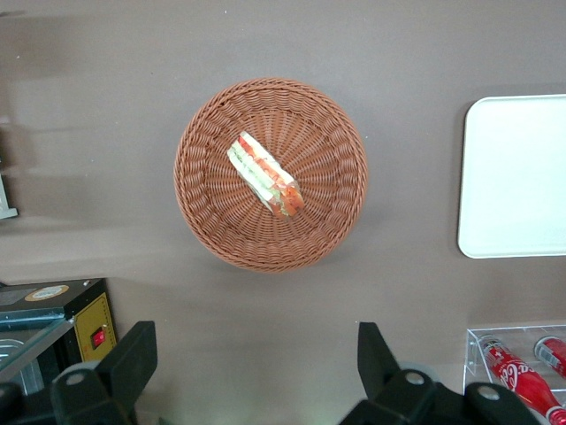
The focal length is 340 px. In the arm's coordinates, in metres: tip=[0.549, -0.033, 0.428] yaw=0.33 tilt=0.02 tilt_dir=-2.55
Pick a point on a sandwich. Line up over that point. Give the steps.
Sandwich: at (263, 173)
Spot straight below the gripper: (280, 215)
Gap right in the picture ≈ -0.022 m
Gap up in the picture ≈ 0.057 m
Picture right, in the arm's axes = (cos(yaw), sin(yaw)) = (cos(0.33), sin(0.33)) = (0.946, 0.324)
Picture up, in the arm's axes = (-sin(yaw), cos(yaw)) = (-0.324, 0.946)
Move = gap right × picture right + gap up × picture up = -0.022 × (0.946, 0.324) + 0.057 × (-0.324, 0.946) = (-0.039, 0.047) m
New position = tip + move = (0.549, -0.033) + (-0.039, 0.047) = (0.510, 0.014) m
Distance to move = √((-0.039)² + 0.047²) = 0.061 m
Already lined up (within 0.02 m)? 0.061 ≥ 0.02, so no
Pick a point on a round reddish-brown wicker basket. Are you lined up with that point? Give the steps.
Round reddish-brown wicker basket: at (204, 213)
Spot straight below the gripper: (280, 215)
Gap right in the picture ≈ -0.126 m
Gap up in the picture ≈ -0.011 m
Picture right, in the arm's axes = (cos(yaw), sin(yaw)) = (cos(0.33), sin(0.33)) = (0.946, 0.324)
Picture up, in the arm's axes = (-sin(yaw), cos(yaw)) = (-0.324, 0.946)
Move = gap right × picture right + gap up × picture up = -0.126 × (0.946, 0.324) + (-0.011) × (-0.324, 0.946) = (-0.116, -0.051) m
New position = tip + move = (0.549, -0.033) + (-0.116, -0.051) = (0.433, -0.084) m
Distance to move = √((-0.116)² + (-0.051)²) = 0.127 m
Lined up (within 0.02 m)? 0.127 ≥ 0.02, so no
